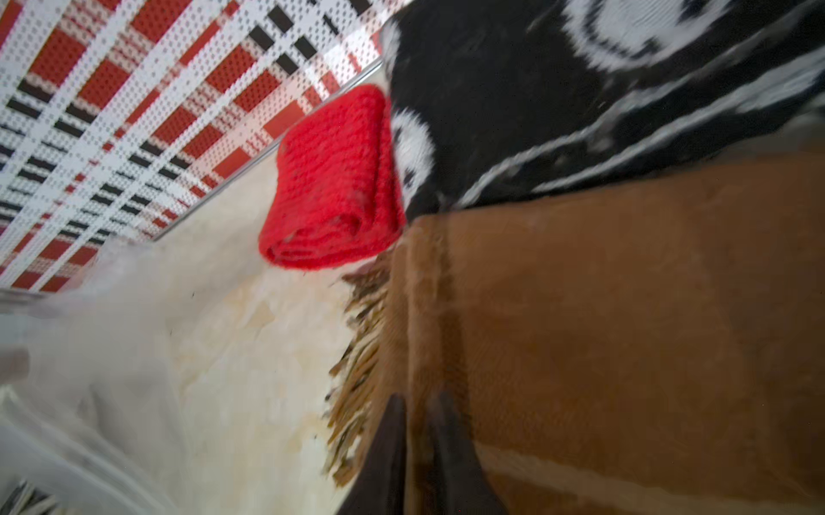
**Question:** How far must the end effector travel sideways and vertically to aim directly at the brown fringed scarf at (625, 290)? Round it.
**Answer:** right by 3 in and up by 1 in

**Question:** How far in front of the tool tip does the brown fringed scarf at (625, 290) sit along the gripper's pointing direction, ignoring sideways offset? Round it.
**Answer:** 1 in

